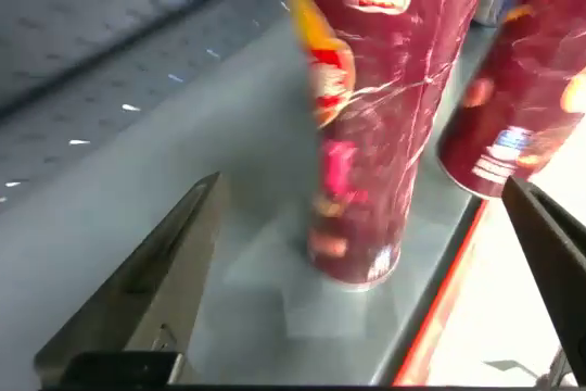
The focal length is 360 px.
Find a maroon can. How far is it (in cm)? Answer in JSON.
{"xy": [562, 36], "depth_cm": 17.0}
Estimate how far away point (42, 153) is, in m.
0.277
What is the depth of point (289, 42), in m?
0.433
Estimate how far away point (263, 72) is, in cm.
39.3
